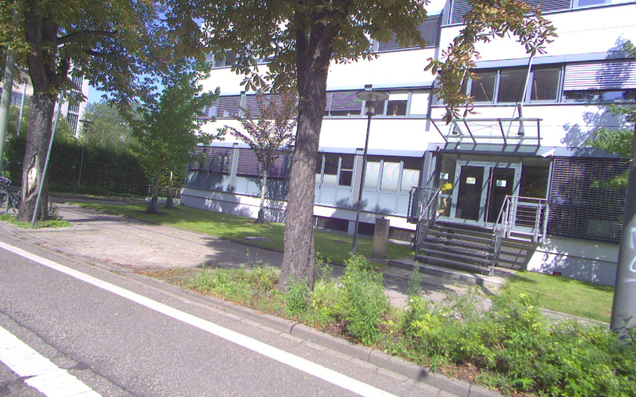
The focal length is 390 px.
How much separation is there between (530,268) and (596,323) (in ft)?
21.6

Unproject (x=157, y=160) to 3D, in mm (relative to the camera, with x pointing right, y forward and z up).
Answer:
(-6932, 16591, 1603)

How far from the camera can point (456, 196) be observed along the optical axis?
14810 millimetres

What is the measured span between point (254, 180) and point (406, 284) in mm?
15121

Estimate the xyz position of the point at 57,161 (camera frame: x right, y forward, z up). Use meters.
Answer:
(-15.76, 23.19, 2.14)

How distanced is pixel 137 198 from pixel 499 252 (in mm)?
23378

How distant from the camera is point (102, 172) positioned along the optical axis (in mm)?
25559

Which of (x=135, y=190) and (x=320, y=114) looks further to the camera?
(x=135, y=190)

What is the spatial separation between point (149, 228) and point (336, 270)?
656cm

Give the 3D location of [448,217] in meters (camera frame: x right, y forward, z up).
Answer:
(4.96, 14.84, -0.69)

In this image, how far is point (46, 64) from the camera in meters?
10.00

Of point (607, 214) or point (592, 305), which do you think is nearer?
point (592, 305)

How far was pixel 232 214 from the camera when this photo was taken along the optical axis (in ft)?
72.8

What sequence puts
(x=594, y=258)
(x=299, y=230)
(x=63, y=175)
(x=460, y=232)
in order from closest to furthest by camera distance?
(x=299, y=230), (x=594, y=258), (x=460, y=232), (x=63, y=175)

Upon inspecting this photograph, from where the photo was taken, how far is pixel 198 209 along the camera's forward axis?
22941mm

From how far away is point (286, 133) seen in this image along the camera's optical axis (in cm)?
2103

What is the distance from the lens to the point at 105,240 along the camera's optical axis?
9149 millimetres

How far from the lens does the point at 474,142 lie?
47.6ft

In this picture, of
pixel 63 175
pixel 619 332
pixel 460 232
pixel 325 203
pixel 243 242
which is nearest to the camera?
pixel 619 332

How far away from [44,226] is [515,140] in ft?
48.3

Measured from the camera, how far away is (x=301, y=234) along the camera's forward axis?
563 centimetres

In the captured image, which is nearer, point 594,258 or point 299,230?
point 299,230

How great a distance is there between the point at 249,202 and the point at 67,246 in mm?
14229
